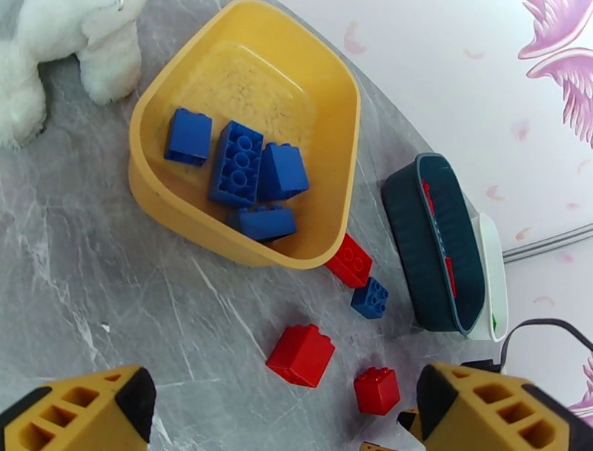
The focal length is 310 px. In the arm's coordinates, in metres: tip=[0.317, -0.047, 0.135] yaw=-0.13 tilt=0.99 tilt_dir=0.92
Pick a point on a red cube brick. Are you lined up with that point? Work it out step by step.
Red cube brick: at (301, 354)
Spot straight below the gripper: (171, 354)
Gap right in the picture ≈ 0.086 m
Gap up in the picture ≈ 0.002 m
Picture right, in the arm's axes = (cos(yaw), sin(yaw)) = (cos(-0.13), sin(-0.13)) = (0.992, -0.130)
Picture up, in the arm's axes = (-sin(yaw), cos(yaw)) = (0.130, 0.992)
Move = gap right × picture right + gap up × picture up = 0.086 × (0.992, -0.130) + 0.002 × (0.130, 0.992) = (0.086, -0.009) m
Target = tip + move = (0.317, -0.047) + (0.086, -0.009) = (0.403, -0.056) m
Distance to move = √(0.086² + (-0.009)²) = 0.086 m
Lined up (within 0.02 m)? 0.086 ≥ 0.02, so no
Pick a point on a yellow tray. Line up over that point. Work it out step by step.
Yellow tray: at (254, 69)
Spot straight below the gripper: (171, 354)
Gap right in the picture ≈ 0.047 m
Gap up in the picture ≈ 0.278 m
Picture right, in the arm's axes = (cos(yaw), sin(yaw)) = (cos(-0.13), sin(-0.13)) = (0.992, -0.130)
Picture up, in the arm's axes = (-sin(yaw), cos(yaw)) = (0.130, 0.992)
Move = gap right × picture right + gap up × picture up = 0.047 × (0.992, -0.130) + 0.278 × (0.130, 0.992) = (0.083, 0.270) m
Target = tip + move = (0.317, -0.047) + (0.083, 0.270) = (0.400, 0.223) m
Distance to move = √(0.083² + 0.270²) = 0.282 m
Already lined up (within 0.02 m)? 0.282 ≥ 0.02, so no
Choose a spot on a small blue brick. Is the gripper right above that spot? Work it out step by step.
Small blue brick: at (369, 298)
Spot straight below the gripper: (171, 354)
Gap right in the picture ≈ 0.182 m
Gap up in the picture ≈ 0.051 m
Picture right, in the arm's axes = (cos(yaw), sin(yaw)) = (cos(-0.13), sin(-0.13)) = (0.992, -0.130)
Picture up, in the arm's axes = (-sin(yaw), cos(yaw)) = (0.130, 0.992)
Move = gap right × picture right + gap up × picture up = 0.182 × (0.992, -0.130) + 0.051 × (0.130, 0.992) = (0.187, 0.027) m
Target = tip + move = (0.317, -0.047) + (0.187, 0.027) = (0.504, -0.020) m
Distance to move = √(0.187² + 0.027²) = 0.189 m
Lined up (within 0.02 m)? 0.189 ≥ 0.02, so no
